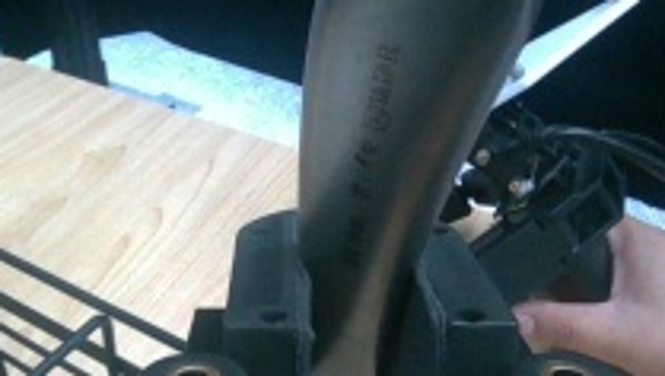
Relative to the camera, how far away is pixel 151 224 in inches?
16.55

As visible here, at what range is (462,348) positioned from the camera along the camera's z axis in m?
0.08

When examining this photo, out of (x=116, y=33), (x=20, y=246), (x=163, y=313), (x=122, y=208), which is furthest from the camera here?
(x=116, y=33)

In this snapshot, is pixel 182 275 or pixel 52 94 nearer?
pixel 182 275

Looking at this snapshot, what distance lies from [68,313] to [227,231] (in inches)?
4.30

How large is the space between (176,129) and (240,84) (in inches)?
44.42

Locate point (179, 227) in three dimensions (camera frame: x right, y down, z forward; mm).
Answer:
(-94, 25, 419)

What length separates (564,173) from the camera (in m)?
0.32

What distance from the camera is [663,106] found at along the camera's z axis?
1096mm

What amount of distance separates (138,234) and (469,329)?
361 mm

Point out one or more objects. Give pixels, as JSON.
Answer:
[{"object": "utensil", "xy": [408, 71]}]

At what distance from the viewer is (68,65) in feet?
5.01

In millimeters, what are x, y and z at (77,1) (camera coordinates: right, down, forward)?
(-536, -389, 1448)

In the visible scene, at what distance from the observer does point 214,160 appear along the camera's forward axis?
480mm

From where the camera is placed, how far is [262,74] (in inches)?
65.18

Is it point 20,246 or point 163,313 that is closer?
point 163,313

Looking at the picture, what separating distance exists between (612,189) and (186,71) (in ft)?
4.72

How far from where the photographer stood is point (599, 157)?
325 mm
